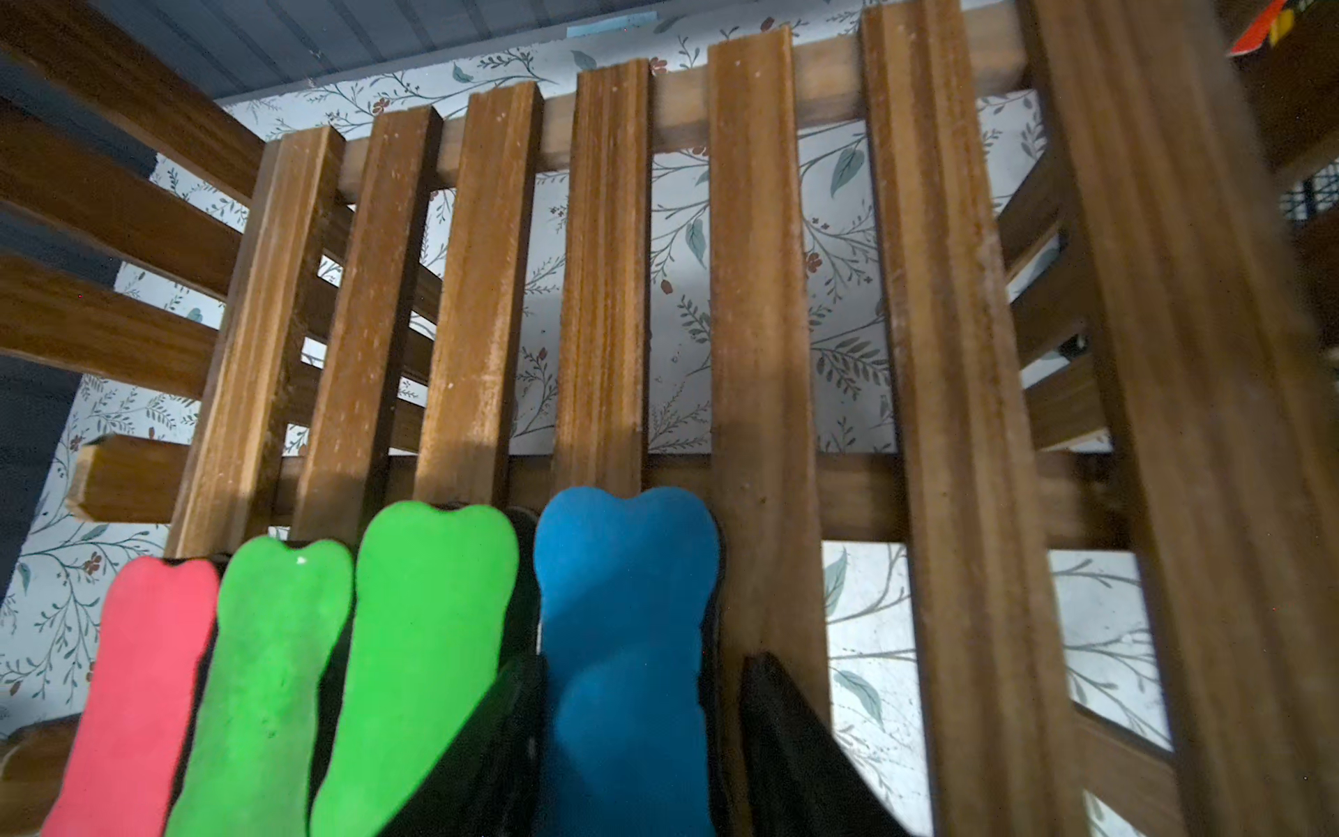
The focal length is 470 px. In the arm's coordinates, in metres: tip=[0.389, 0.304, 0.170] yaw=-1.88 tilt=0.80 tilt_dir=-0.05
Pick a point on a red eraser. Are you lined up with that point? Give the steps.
Red eraser: at (114, 800)
Spot straight below the gripper: (650, 677)
Gap right in the image: about -0.122 m
Gap up in the image: about -0.029 m
Image right, in the arm's axes = (cos(yaw), sin(yaw)) = (cos(-1.88), sin(-1.88)) = (-0.304, -0.953)
Image up, in the arm's axes = (-sin(yaw), cos(yaw)) = (0.953, -0.304)
Move = gap right * image right + gap up * image up = -0.122 * (-0.304, -0.953) + (-0.029) * (0.953, -0.304) = (0.009, 0.125) m
Goal = tip + move = (0.389, 0.304) + (0.009, 0.125) = (0.398, 0.429) m
Length of the move = sqrt(0.009^2 + 0.125^2) = 0.125 m
Lined up (within 0.02 m)? 0.125 >= 0.02, so no
